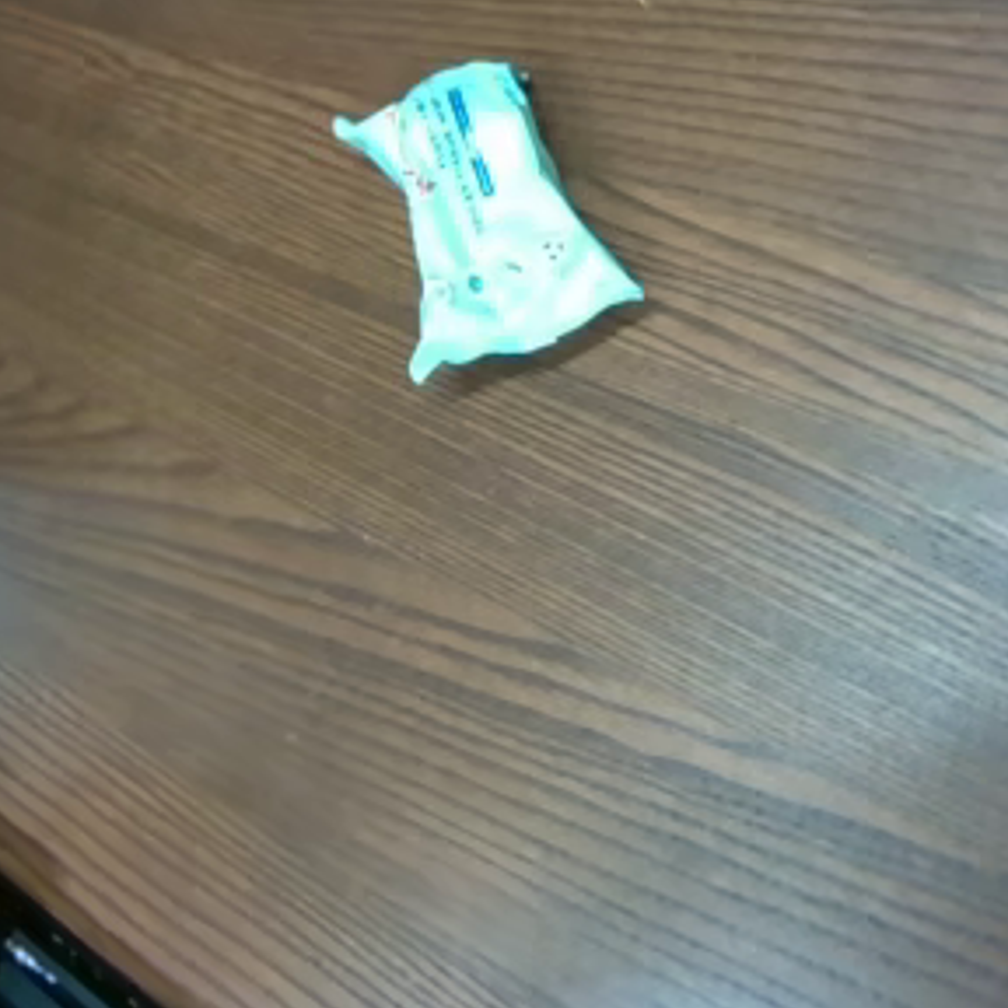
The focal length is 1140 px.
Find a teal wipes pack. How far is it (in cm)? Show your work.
Position in the image: (519, 271)
Edge pixels: (416, 87), (533, 349)
Span in pixels = sqrt((533 - 416)^2 + (349 - 87)^2) = 287 px
True span ≈ 10.7 cm
Depth = focal length * true span / span in pixels = 1140 * 10.7 / 287 = 42.5 cm
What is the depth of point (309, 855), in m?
0.436
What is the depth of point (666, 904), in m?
0.377
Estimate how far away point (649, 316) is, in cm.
40.9
